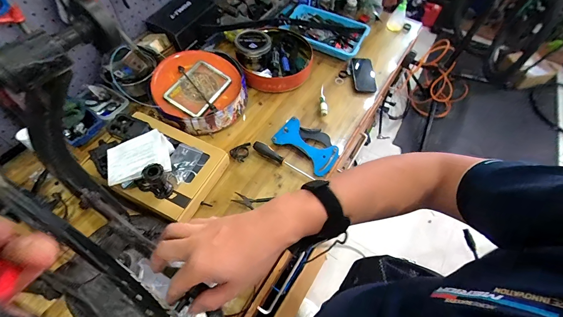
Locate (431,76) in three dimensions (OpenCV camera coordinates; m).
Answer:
(1.220, -0.663, 2.278)

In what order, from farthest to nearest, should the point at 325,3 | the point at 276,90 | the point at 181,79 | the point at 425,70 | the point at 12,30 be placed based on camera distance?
1. the point at 425,70
2. the point at 325,3
3. the point at 276,90
4. the point at 181,79
5. the point at 12,30

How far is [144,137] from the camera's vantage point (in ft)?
2.357

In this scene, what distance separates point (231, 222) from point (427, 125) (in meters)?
2.291

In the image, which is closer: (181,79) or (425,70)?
(181,79)

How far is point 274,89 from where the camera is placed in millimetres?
966

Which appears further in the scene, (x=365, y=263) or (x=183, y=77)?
(x=183, y=77)

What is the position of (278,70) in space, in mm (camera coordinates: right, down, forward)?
(-10, -320, 1022)

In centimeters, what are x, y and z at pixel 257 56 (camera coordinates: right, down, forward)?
(-8.2, -34.8, 95.5)

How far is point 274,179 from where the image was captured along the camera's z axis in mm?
799

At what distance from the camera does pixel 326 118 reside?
0.933 meters

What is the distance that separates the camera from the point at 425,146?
226.4cm

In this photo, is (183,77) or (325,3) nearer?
(183,77)

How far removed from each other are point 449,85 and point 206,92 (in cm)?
209.1

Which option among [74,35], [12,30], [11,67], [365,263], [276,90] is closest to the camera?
[11,67]

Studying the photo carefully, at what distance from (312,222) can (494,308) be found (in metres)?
0.158

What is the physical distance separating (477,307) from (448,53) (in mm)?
2396

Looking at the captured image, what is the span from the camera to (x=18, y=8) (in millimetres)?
653

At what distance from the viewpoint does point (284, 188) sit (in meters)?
0.790

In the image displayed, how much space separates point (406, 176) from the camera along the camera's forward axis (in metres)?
0.320

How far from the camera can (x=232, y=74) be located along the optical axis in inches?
36.16

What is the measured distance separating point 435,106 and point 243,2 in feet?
5.612

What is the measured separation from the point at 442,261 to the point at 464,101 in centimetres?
147.4
